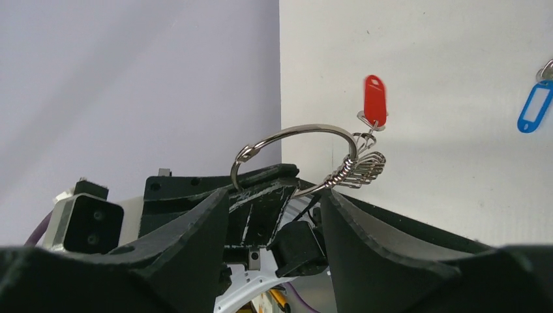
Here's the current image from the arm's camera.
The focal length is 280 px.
- Which of the red key located at [375, 111] or the blue-tagged key located at [540, 98] would a ball rolled straight from the camera at constant speed hit first, if aimed at each in turn?
- The blue-tagged key
- Scanning the photo from left to right, which object comes up first: the red key located at [375, 111] or the blue-tagged key located at [540, 98]?
- The red key
- After exchanging the positions of the blue-tagged key located at [540, 98] and the red key located at [375, 111], would the camera see the red key located at [375, 111] as the more distant of the two?
- No
- Were the wrist camera rolled upside down about its lens axis, would the red key located at [375, 111] show up to the right or left of the blue-tagged key located at [540, 98]?
- Right
